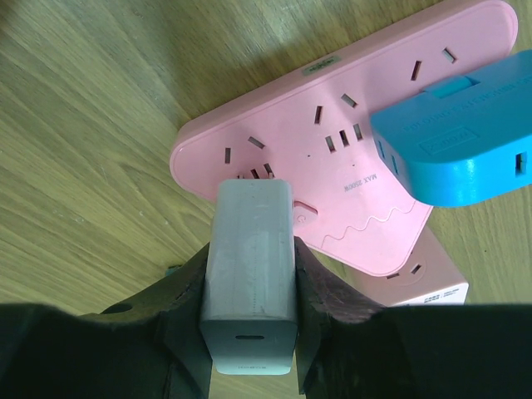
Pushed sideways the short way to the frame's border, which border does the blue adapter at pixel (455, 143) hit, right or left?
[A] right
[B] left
A
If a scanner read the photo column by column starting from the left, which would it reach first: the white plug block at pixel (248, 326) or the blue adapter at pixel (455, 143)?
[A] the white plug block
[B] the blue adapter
A
